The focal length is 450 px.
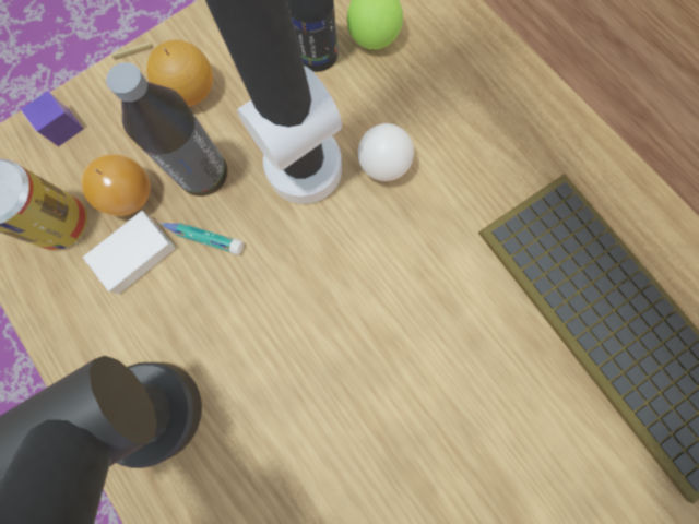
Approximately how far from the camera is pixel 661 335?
495 millimetres

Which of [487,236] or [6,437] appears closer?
[6,437]

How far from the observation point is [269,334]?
1.722 ft

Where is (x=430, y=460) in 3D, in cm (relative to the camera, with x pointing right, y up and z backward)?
(8.9, -21.8, -48.9)

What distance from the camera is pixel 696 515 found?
0.468 m

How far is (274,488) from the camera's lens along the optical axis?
0.487m

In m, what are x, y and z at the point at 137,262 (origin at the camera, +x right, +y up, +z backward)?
(-0.250, -0.001, -0.525)

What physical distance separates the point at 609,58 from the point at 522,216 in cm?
31.2

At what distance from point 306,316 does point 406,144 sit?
0.760 feet

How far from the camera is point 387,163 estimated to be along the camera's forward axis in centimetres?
50.9

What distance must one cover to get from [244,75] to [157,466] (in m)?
0.422

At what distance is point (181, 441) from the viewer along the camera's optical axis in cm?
47.0

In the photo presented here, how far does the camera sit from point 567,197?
53.7cm

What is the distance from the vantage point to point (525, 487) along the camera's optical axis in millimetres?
480

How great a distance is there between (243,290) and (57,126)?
0.318 m

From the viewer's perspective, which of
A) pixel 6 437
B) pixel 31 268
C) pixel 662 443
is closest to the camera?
pixel 6 437

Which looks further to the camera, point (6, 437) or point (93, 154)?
point (93, 154)

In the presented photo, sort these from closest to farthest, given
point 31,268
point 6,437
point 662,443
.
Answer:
point 6,437, point 662,443, point 31,268

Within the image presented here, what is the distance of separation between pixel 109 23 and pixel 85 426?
1.911 m

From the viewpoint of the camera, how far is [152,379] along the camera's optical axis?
483 millimetres

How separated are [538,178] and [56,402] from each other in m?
0.553

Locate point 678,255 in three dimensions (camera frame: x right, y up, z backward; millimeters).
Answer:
(393, 7, -531)

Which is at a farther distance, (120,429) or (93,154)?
(93,154)
